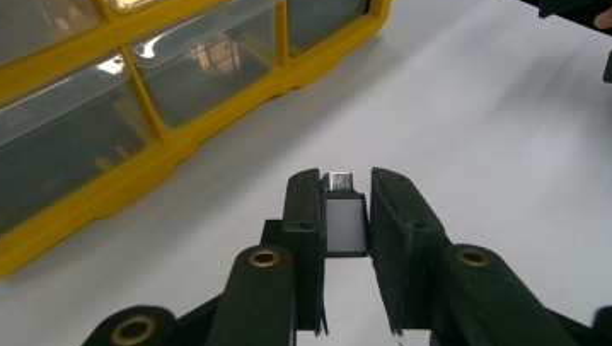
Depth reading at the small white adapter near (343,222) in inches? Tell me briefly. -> Along the camera's viewing axis, the small white adapter near (343,222) is 3.6 in out.
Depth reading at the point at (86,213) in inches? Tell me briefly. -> Along the camera's viewing axis, the point at (86,213) is 9.4 in out.
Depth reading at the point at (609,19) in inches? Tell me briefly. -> Along the camera's viewing axis, the point at (609,19) is 11.6 in out.
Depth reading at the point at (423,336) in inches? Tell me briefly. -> Along the camera's viewing axis, the point at (423,336) is 8.6 in out.
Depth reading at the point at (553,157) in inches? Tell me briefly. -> Along the camera's viewing axis, the point at (553,157) is 11.8 in out.
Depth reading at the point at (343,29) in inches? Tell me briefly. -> Along the camera's viewing axis, the point at (343,29) is 13.9 in out.
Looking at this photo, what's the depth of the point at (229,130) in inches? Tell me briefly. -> The depth of the point at (229,130) is 12.1 in.
